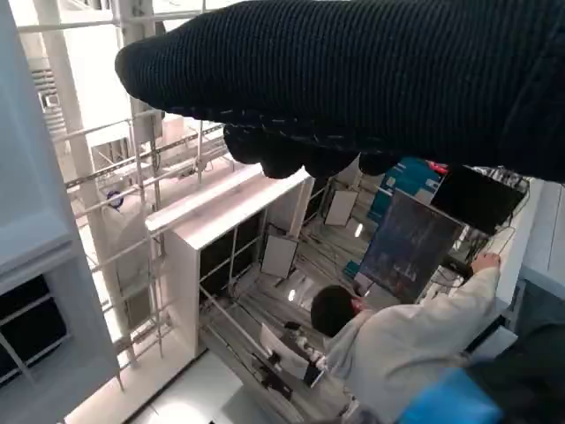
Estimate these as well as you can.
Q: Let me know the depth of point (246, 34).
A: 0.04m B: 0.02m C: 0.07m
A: C
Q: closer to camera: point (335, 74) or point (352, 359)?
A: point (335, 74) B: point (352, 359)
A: A
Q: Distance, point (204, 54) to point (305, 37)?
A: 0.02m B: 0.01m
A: A
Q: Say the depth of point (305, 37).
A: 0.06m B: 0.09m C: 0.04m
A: A
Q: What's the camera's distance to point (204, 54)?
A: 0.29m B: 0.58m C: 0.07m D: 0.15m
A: C
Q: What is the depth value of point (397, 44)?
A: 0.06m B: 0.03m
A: A
